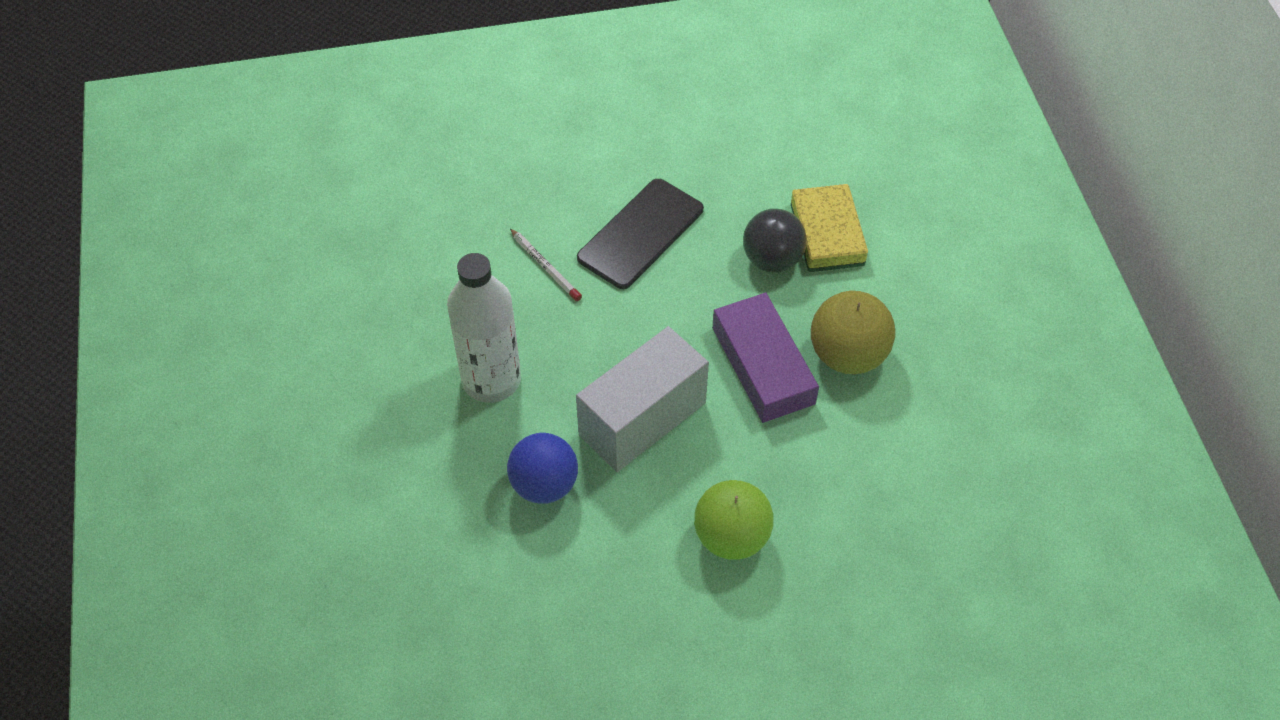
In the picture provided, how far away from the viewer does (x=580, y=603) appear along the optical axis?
4.268 ft

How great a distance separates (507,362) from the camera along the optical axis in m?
1.378

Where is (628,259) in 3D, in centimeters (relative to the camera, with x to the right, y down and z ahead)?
(-1.2, -10.6, 151.1)

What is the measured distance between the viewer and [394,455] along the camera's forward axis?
1387 millimetres

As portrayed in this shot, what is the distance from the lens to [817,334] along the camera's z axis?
1403mm

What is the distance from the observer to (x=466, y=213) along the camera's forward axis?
1557 millimetres

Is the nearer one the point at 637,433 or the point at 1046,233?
the point at 637,433

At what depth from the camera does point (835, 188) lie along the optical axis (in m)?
1.544

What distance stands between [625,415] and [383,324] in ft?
1.002

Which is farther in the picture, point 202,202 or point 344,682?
point 202,202

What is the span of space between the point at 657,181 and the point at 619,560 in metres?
0.457

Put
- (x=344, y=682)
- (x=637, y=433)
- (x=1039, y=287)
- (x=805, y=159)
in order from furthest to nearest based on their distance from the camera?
(x=805, y=159) > (x=1039, y=287) > (x=637, y=433) > (x=344, y=682)

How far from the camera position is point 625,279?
4.909ft

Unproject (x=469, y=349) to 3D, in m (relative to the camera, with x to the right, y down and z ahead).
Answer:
(-0.161, -0.010, 1.347)

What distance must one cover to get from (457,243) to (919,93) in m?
0.566

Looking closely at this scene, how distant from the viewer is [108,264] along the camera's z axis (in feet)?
4.978

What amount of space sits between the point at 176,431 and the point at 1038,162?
96.7 centimetres
